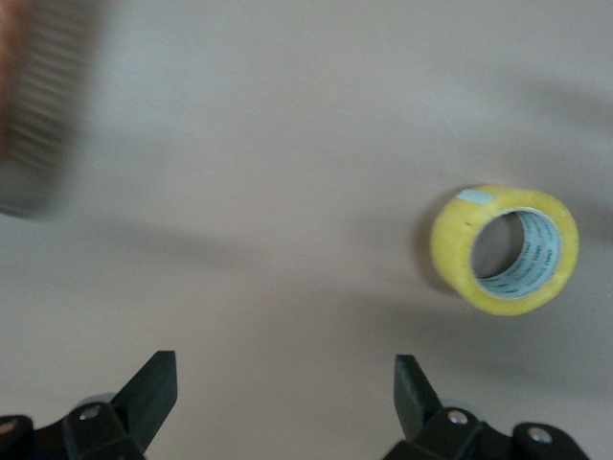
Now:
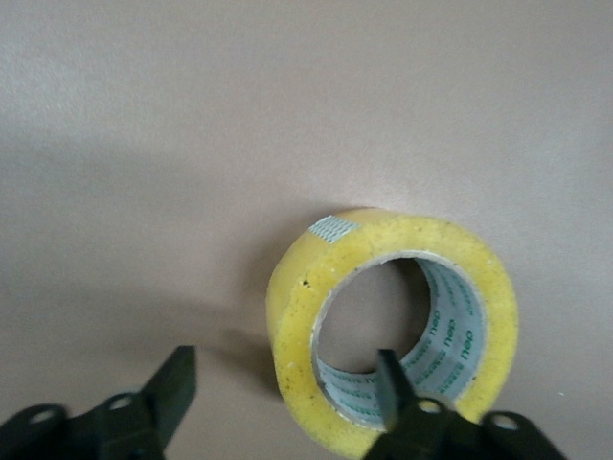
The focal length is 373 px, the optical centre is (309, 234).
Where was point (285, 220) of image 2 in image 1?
[443, 193]
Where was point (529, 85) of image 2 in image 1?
[591, 106]
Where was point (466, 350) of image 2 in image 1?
[548, 260]
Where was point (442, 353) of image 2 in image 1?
[532, 264]
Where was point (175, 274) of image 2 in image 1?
[386, 223]
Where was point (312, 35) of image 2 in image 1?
[461, 91]
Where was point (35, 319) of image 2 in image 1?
[320, 246]
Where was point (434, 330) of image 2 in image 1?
[526, 253]
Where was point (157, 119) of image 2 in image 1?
[380, 143]
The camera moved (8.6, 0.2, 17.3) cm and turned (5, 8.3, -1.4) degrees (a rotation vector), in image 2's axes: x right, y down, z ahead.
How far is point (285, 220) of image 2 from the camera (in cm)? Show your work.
In image 1: (443, 193)
Lens distortion: small
Without the rotation = (443, 193) rotated by (-5, -8.3, 1.4) degrees = (385, 229)
Disparity in x = 385 - 285 = 100 px
Pixels from centre = 385 - 309 = 76 px
Depth = (focal length × move right - pixels from centre × move ahead) / disparity = (373 × 8.6 - 76 × 17.3) / 100 = (3207.8 - 1314.8) / 100 = 1893 / 100 = 18.9 cm
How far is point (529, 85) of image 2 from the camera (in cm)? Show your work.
In image 1: (591, 106)
Lens distortion: small
Without the rotation = (591, 106) rotated by (-5, -8.3, 1.4) degrees = (511, 157)
Disparity in y = 157 - 85 = 72 px
Pixels from centre = 157 - 234 = -77 px
Depth = (focal length × move down - pixels from centre × move ahead) / disparity = (373 × 0.2 - (-77) × 17.3) / 72 = (74.6 - (-1332.1)) / 72 = 1406.7 / 72 = 19.5 cm
